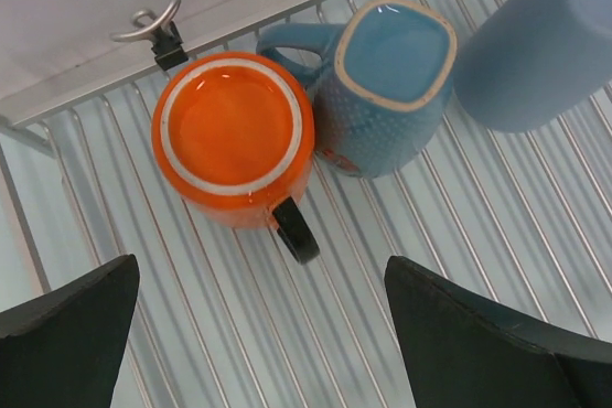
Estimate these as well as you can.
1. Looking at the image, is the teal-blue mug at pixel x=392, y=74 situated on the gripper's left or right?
right
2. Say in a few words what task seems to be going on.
Handling mugs on a wire rack
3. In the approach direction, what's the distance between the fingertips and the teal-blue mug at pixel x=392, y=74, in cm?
9.0
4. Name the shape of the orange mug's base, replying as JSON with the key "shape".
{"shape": "circle"}
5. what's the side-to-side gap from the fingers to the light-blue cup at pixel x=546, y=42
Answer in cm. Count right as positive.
13.8
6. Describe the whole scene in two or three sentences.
Several mugs, one orange and the others blue, sit upside down on a rack of thin metal wires above a pale surface. A black clip with a bent metal loop is attached near the rack's edge at the top. Two dark gripper fingers reach in from the lower left and lower right.
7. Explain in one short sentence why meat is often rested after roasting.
Resting helps the meat hold on to its juices when it is cut.
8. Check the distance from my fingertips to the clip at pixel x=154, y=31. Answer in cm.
16.3
